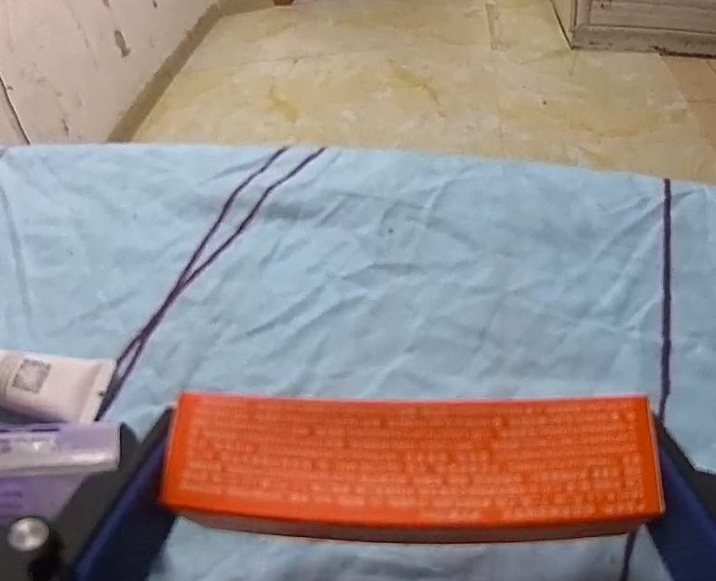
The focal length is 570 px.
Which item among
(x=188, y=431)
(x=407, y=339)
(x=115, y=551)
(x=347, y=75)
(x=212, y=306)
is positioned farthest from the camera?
(x=347, y=75)

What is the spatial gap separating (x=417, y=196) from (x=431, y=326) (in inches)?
2.15

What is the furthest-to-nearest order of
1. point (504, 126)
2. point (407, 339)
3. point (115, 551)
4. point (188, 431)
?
point (504, 126) > point (407, 339) > point (188, 431) > point (115, 551)

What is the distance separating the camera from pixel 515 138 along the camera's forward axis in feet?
4.613

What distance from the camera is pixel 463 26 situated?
186.0cm

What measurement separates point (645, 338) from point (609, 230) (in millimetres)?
45

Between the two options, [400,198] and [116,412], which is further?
[400,198]

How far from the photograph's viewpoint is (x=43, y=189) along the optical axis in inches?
10.27

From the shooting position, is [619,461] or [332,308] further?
[332,308]

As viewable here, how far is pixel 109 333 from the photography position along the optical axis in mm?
192

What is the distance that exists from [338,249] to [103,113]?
5.561ft

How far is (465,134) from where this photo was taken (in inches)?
56.95

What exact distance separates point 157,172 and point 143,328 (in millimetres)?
89

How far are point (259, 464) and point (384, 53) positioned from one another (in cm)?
190.2

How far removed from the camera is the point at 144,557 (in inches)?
3.41

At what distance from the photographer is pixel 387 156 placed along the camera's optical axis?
8.72 inches

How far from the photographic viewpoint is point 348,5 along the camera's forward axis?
2.140 meters

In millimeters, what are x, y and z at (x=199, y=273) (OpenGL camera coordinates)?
(-59, 6, -202)

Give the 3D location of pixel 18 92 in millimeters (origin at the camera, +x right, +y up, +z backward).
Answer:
(-888, 494, -1202)

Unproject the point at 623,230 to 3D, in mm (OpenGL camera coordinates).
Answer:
(91, 21, -178)

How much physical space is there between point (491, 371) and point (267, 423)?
0.078 meters

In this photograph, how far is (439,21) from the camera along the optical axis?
1920 mm
